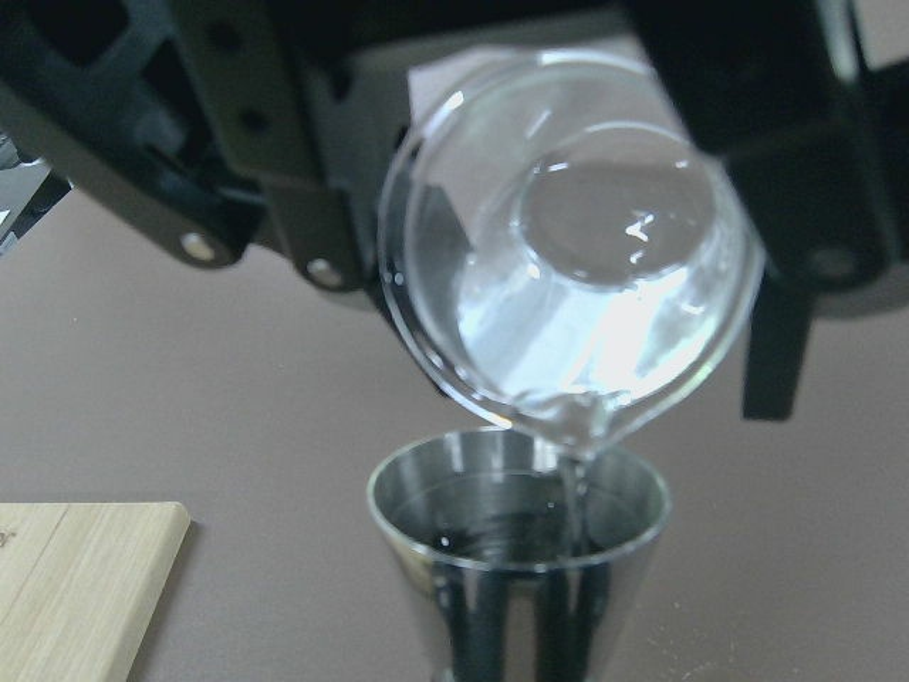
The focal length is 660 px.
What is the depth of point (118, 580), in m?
0.319
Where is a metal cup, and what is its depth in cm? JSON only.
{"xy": [469, 507], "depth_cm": 12.6}
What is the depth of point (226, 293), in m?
0.529
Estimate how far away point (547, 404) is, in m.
0.113
